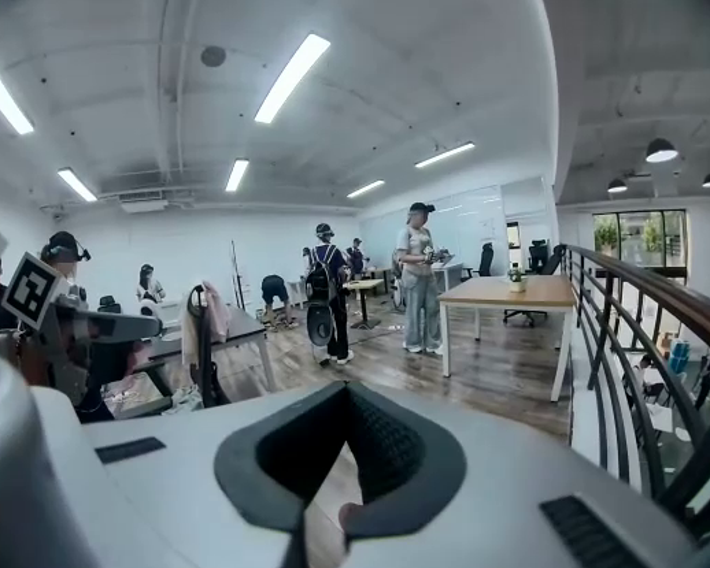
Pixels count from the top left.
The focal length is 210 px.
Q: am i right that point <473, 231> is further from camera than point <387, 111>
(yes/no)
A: Yes
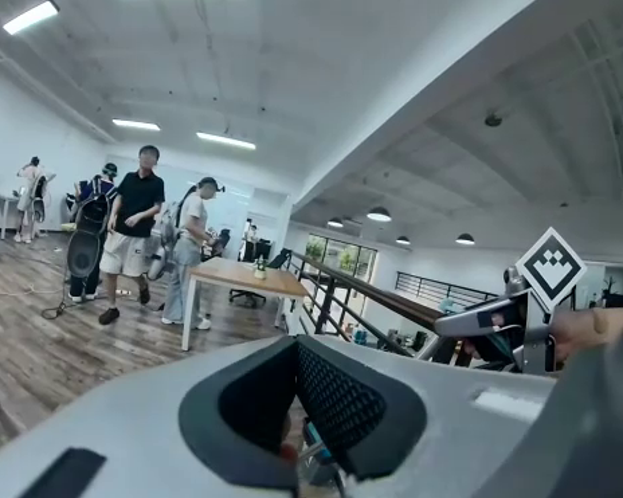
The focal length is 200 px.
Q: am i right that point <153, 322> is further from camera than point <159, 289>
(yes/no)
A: No
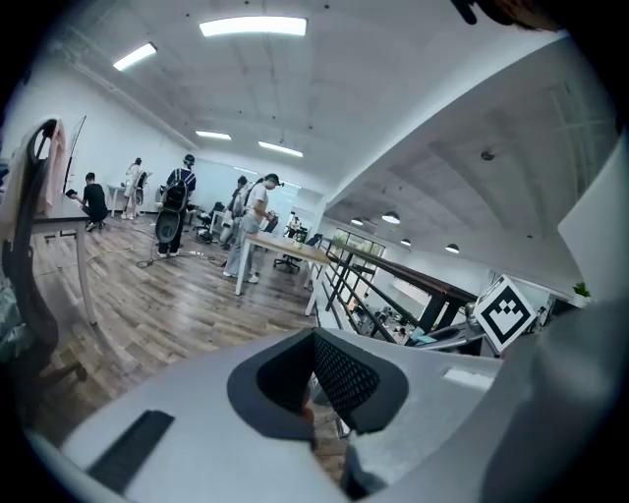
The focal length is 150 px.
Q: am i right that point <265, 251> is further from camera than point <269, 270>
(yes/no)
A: Yes
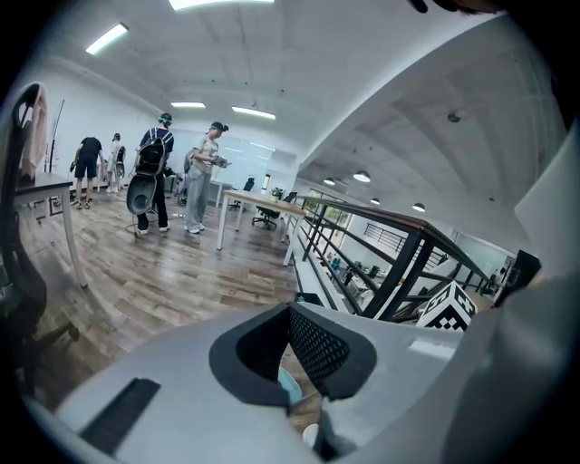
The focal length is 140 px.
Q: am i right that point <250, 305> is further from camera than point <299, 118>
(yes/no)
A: No
